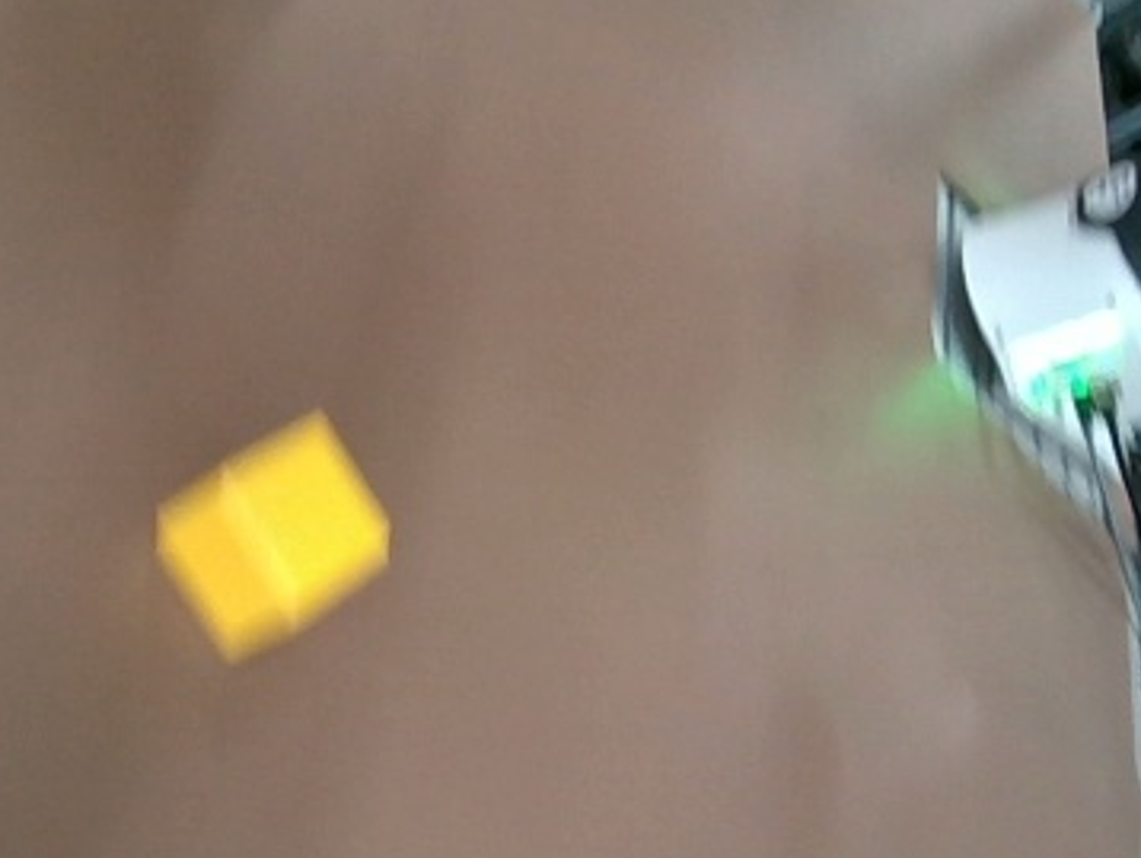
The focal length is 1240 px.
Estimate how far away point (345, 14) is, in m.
0.572
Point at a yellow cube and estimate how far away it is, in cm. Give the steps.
Pixel: (275, 537)
Edges: (183, 599), (364, 478)
Size in pixels = √((364 - 183)² + (599 - 478)²) = 218 px
Physical size ≈ 7.6 cm
Distance = focal length × physical size / size in pixels = 1240 × 7.6 / 218 = 43.2 cm
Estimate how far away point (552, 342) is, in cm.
59.4
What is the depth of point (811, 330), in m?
0.754
